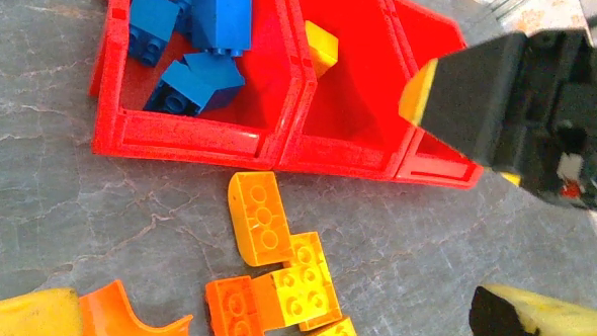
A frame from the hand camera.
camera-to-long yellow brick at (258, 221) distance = 10 inches
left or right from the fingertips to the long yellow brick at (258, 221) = Left
